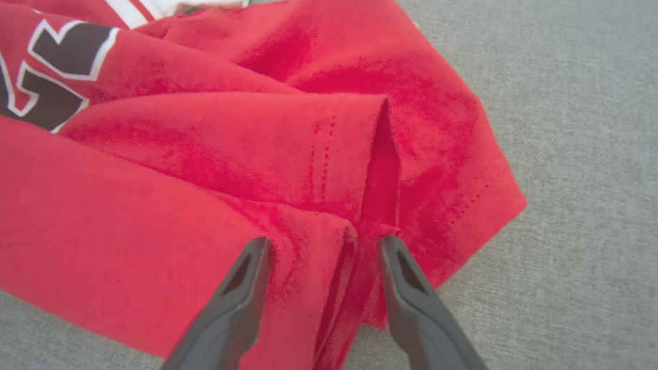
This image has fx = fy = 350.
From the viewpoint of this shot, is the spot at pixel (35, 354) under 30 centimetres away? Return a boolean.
True
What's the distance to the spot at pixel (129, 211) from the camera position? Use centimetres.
Around 12.7 centimetres
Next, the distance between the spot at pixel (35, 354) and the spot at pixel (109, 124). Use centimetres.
Around 9.4 centimetres
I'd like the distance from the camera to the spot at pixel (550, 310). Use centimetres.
Around 11.5 centimetres
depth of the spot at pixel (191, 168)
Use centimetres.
Around 13.1 centimetres
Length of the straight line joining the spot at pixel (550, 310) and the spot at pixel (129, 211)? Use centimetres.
Around 15.6 centimetres
